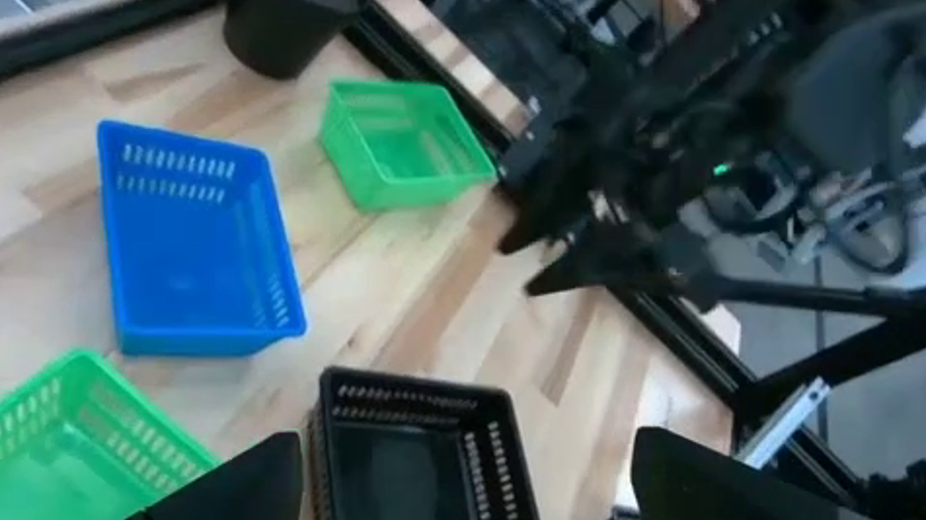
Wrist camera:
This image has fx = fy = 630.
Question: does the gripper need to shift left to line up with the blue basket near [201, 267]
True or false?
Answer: True

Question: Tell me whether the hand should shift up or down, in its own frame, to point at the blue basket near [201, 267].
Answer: Shift down.

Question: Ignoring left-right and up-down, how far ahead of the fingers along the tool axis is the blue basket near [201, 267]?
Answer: 35.1 centimetres in the pointing direction.

